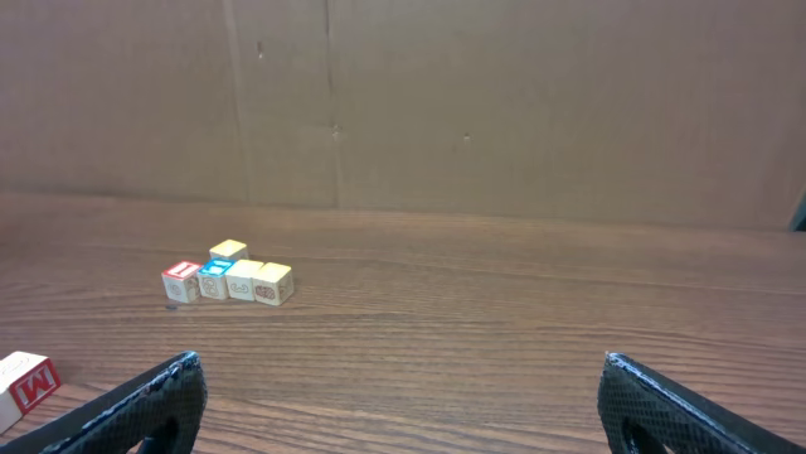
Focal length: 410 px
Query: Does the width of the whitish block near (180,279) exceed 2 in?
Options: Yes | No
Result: No
